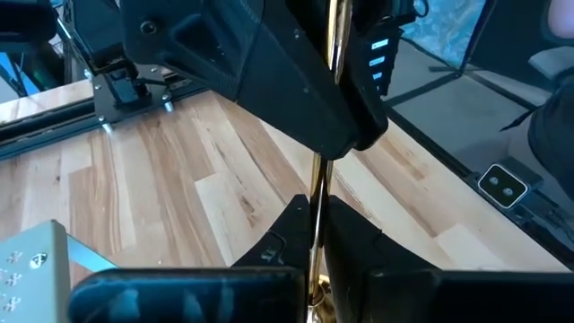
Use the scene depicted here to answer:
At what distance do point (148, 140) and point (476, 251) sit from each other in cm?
48.5

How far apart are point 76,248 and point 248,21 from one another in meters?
0.230

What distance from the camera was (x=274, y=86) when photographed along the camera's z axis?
7.9 centimetres

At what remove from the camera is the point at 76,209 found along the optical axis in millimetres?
394

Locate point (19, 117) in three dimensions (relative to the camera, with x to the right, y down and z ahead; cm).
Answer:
(-47.7, -8.2, 50.9)

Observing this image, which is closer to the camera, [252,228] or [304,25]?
[304,25]

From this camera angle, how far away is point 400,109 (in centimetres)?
178.8

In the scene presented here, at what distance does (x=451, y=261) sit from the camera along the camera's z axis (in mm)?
313

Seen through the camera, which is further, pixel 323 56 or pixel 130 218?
pixel 130 218

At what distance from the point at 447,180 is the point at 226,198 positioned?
295mm

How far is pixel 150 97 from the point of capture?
0.514m

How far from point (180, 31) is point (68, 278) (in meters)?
0.176

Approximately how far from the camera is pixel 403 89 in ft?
6.306

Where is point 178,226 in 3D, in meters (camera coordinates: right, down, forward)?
(-0.140, 0.079, 0.366)

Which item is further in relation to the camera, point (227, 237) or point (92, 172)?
point (92, 172)

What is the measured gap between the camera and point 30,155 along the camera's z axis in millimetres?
470

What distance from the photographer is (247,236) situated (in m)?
0.350

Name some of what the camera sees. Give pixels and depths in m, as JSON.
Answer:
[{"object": "thin gold stem", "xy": [316, 208], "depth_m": 0.093}]
